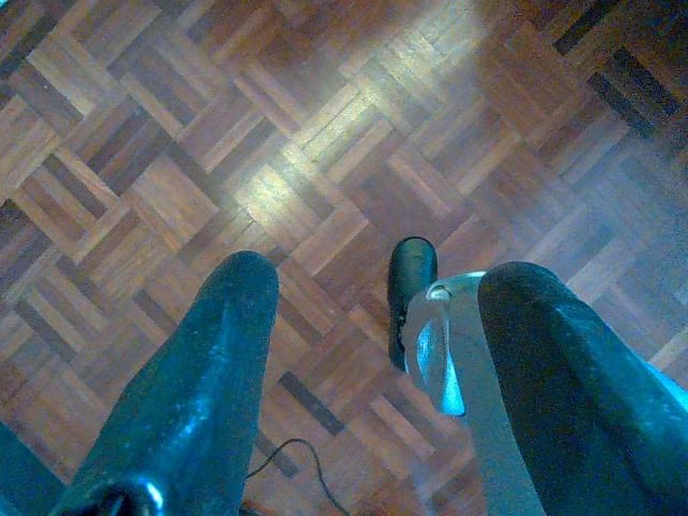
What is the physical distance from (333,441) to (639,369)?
69.9 centimetres

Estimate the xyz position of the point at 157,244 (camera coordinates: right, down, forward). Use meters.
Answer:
(-0.300, -0.018, 0.690)

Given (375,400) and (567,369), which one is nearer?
(567,369)

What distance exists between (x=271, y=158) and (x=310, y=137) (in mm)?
68

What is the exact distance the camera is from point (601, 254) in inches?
25.96

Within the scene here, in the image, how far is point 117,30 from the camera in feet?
2.201

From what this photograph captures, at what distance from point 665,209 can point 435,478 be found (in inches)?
21.72

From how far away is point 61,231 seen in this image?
696 millimetres

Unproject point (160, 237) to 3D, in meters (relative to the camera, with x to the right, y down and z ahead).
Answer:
(-0.295, -0.030, 0.689)

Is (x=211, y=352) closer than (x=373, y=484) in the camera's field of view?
Yes

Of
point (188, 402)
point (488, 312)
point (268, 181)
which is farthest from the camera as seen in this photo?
point (268, 181)

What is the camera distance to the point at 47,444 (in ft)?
2.351

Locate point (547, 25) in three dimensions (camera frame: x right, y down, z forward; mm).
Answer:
(304, -347, 647)

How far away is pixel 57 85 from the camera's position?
2.230 ft

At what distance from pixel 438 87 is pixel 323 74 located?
0.576 feet

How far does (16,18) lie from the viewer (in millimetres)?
677

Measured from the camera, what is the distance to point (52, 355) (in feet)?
2.332

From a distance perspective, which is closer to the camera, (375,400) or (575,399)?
(575,399)

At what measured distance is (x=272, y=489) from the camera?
70.6 cm

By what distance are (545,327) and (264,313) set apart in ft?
0.171

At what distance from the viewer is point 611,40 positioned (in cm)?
64.5

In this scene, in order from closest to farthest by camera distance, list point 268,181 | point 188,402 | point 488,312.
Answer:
1. point 188,402
2. point 488,312
3. point 268,181

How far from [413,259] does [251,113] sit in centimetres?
33.5
